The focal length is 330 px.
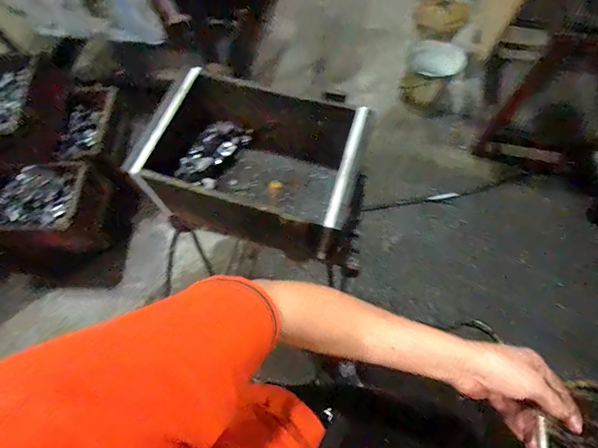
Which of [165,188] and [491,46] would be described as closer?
[165,188]

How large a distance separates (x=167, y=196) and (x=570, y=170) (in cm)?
146.8

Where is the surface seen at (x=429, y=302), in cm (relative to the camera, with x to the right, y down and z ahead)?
(54.0, 32.8, 135.6)

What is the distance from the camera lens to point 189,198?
2.022 feet

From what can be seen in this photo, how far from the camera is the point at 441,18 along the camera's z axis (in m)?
1.575

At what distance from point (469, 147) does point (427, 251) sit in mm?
544

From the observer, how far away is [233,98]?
645 millimetres

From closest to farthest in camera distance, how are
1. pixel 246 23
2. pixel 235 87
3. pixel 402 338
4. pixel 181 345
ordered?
pixel 181 345 → pixel 402 338 → pixel 235 87 → pixel 246 23

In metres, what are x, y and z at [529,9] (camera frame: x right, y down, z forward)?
(0.868, -0.808, 1.228)

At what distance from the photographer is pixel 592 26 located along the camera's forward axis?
45.40 inches

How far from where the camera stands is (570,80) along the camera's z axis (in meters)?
1.258

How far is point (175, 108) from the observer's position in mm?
559

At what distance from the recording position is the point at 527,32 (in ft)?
4.222

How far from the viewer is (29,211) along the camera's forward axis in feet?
1.392

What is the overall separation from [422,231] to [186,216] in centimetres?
108.9

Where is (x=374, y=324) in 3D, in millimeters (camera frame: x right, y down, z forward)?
(76, 101, 329)

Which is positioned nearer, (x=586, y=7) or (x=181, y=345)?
(x=181, y=345)

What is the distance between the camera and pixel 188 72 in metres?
0.579

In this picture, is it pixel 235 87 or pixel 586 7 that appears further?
pixel 586 7

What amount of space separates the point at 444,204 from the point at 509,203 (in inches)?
9.48

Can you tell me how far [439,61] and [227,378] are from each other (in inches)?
64.08

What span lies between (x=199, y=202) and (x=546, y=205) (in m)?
1.317

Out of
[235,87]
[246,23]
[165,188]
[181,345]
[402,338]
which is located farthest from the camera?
[246,23]
